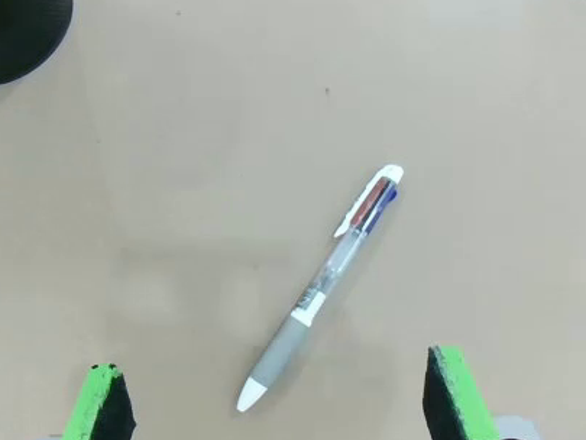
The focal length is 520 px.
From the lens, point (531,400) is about 10.4 in away.
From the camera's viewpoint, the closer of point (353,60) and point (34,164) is point (34,164).
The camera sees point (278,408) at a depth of 9.4 in.
